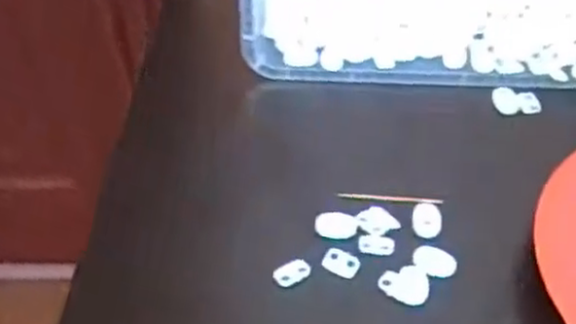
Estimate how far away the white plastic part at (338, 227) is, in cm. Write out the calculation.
Edge pixels: (314, 225), (358, 225)
True size: about 2.5 cm
Size in pixels = 358 - 314 = 44 px
Focal length: about 710 px
Distance = focal length * true size / size in pixels = 710 * 2.5 / 44 = 40.3 cm
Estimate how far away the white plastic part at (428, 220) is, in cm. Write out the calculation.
Edge pixels: (426, 202), (426, 238)
True size: about 2.0 cm
Size in pixels = 238 - 202 = 36 px
Distance = focal length * true size / size in pixels = 710 * 2.0 / 36 = 39.4 cm
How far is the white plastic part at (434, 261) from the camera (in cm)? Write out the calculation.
Edge pixels: (413, 251), (455, 272)
True size: about 2.5 cm
Size in pixels = sqrt((455 - 413)^2 + (272 - 251)^2) = 47 px
Distance = focal length * true size / size in pixels = 710 * 2.5 / 47 = 37.8 cm
